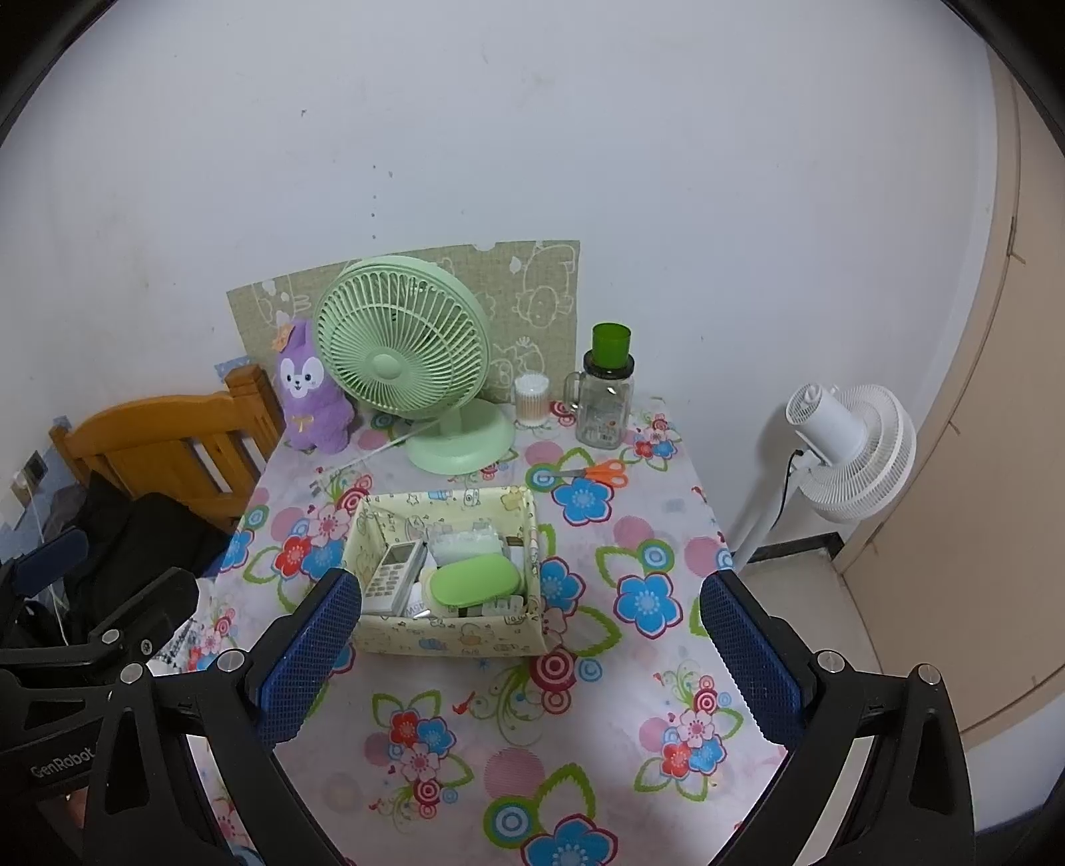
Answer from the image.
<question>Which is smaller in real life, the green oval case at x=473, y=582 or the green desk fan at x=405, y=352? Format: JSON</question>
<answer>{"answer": "green oval case"}</answer>
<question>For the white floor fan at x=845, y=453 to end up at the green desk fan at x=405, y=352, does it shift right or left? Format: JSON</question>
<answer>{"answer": "left"}</answer>
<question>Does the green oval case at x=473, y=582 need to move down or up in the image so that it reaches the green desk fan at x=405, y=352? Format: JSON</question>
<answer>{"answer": "up"}</answer>
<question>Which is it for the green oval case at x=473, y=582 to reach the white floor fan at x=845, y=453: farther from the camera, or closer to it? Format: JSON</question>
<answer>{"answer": "farther"}</answer>
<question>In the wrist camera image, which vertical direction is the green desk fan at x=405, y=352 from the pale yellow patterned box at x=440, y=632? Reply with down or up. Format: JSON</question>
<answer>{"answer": "up"}</answer>
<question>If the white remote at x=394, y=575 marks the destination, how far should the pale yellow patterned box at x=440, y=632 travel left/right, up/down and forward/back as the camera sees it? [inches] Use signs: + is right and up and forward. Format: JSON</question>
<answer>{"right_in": -2.6, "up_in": 1.1, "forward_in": 2.9}</answer>
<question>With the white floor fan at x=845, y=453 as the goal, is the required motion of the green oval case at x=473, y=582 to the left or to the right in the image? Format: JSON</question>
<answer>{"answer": "right"}</answer>
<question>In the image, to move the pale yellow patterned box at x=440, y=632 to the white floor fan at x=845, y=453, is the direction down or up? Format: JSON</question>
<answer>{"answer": "up"}</answer>
